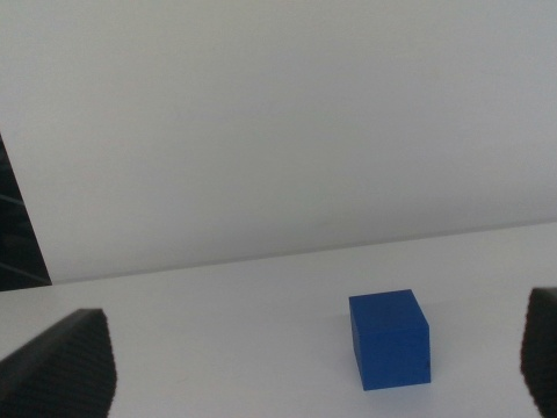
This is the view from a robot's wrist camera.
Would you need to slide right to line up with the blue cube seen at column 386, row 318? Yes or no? Yes
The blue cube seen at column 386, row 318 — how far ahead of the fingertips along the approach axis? 0.224 m
